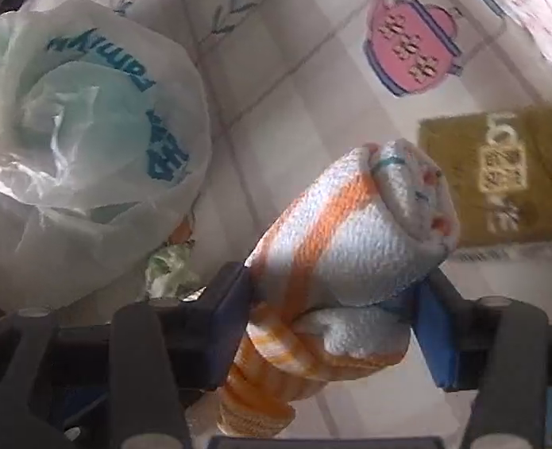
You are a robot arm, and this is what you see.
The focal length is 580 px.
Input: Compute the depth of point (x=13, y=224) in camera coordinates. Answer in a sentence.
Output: It's 35.6 cm away.
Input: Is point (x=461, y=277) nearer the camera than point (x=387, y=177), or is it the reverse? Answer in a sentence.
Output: That's point (x=387, y=177).
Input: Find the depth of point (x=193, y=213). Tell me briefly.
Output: 35.1 cm or so.
